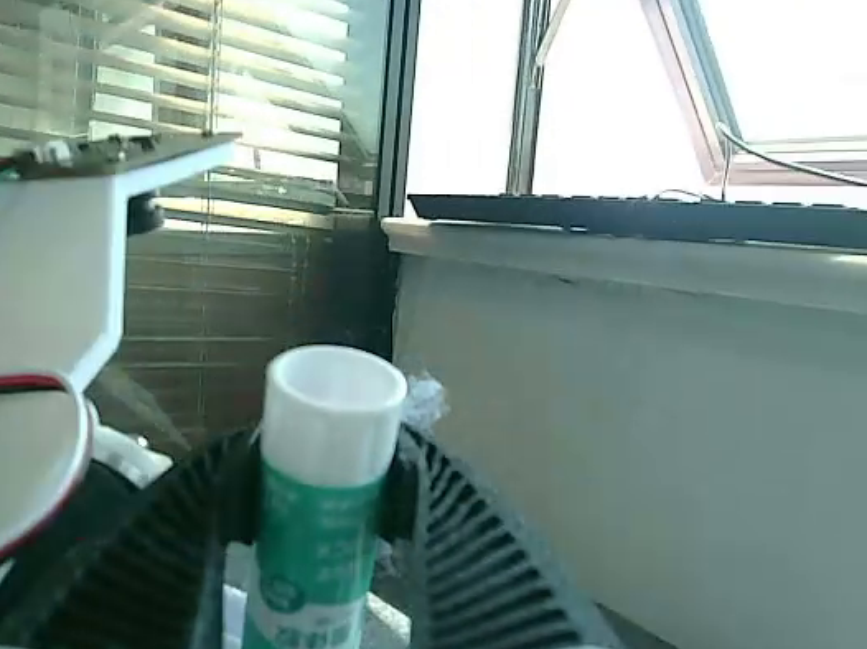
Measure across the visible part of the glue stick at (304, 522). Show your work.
Real size ≈ 1.8 cm
Edge pixels: (259, 516), (376, 532)
Size in pixels = √((376 - 259)² + (532 - 516)²) = 118 px
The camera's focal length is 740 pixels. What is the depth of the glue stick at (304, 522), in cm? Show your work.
Distance from the camera = focal length · real size / size in pixels = 740 · 1.8 / 118 = 11.3 cm
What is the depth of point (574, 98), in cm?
87.4
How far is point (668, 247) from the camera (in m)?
0.460
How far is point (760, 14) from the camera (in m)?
0.838
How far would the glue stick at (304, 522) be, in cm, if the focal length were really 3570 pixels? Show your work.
Distance from the camera = focal length · real size / size in pixels = 3570 · 1.8 / 118 = 54.5 cm
